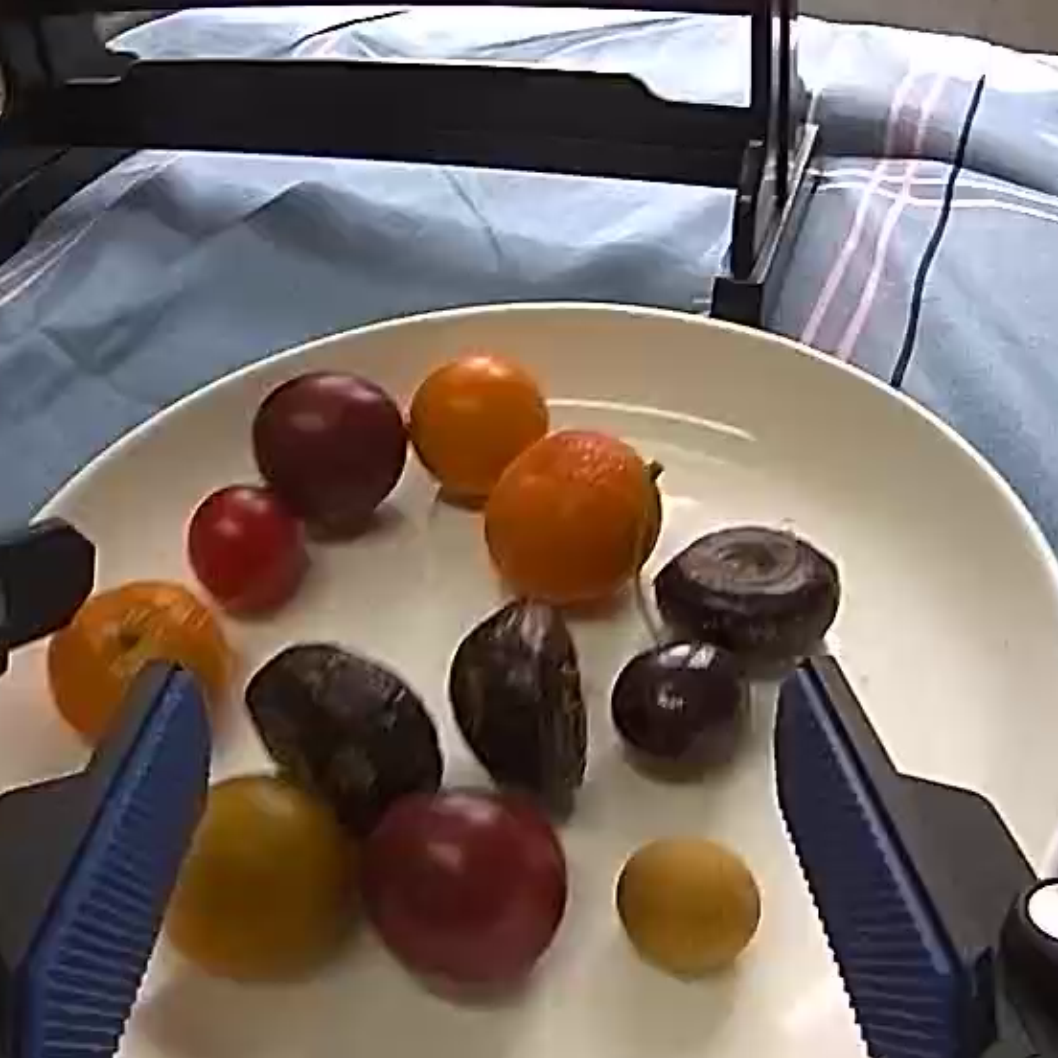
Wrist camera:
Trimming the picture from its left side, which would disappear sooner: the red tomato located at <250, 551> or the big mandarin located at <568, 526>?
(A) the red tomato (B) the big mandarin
(A) the red tomato
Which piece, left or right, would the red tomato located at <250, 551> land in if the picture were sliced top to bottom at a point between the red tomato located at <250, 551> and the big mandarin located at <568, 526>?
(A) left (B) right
(A) left
